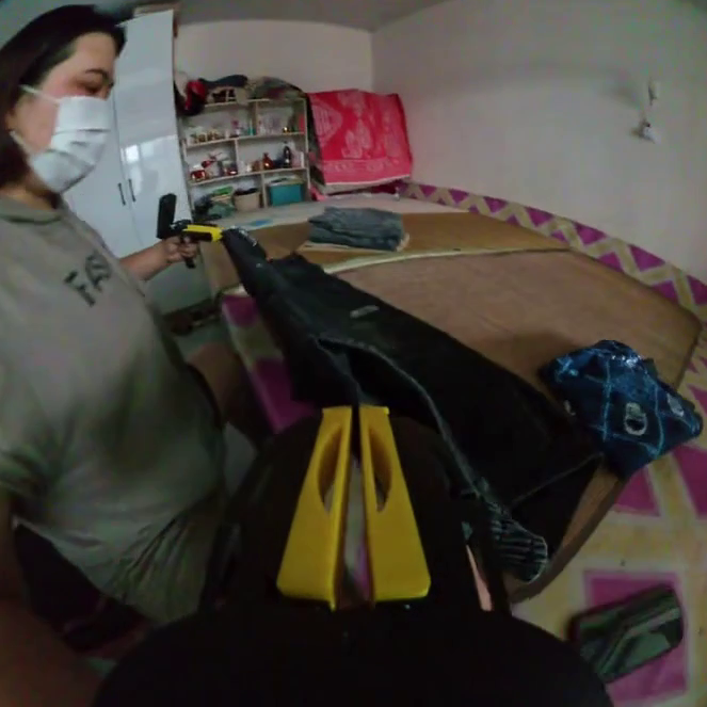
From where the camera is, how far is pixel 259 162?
2.867m

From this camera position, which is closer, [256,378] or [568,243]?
[256,378]

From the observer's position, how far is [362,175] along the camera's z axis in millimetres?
2956

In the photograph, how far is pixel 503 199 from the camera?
2.244m

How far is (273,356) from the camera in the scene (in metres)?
0.681

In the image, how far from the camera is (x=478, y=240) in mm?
1576

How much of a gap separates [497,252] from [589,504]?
135.6 cm

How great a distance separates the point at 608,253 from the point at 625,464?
1969 millimetres

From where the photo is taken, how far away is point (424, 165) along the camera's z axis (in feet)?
9.475

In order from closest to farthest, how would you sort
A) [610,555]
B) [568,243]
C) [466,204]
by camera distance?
[610,555] → [568,243] → [466,204]

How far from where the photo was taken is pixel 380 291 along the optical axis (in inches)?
37.35

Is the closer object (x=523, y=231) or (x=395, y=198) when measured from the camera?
(x=523, y=231)

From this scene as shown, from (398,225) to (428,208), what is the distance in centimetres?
155.1

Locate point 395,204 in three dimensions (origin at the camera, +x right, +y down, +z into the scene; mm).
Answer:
(378, -1417, 2710)

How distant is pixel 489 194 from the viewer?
234.5 centimetres

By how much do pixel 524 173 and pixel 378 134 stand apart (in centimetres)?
162.1

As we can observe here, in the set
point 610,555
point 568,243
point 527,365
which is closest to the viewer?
point 610,555

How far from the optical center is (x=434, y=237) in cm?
156.1

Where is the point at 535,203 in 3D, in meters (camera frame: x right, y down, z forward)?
(1.385, -1.226, 1.993)

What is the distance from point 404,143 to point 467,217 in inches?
56.12

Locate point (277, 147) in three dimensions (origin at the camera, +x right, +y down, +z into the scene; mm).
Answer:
(-809, -2256, 2886)

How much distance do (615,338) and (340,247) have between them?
1101mm
